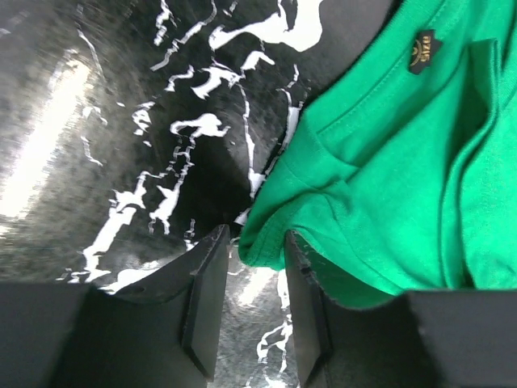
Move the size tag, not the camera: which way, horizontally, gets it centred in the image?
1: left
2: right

1

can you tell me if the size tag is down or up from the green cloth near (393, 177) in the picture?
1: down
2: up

2

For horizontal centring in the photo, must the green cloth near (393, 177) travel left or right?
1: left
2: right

1

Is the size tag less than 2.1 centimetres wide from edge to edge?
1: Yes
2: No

1

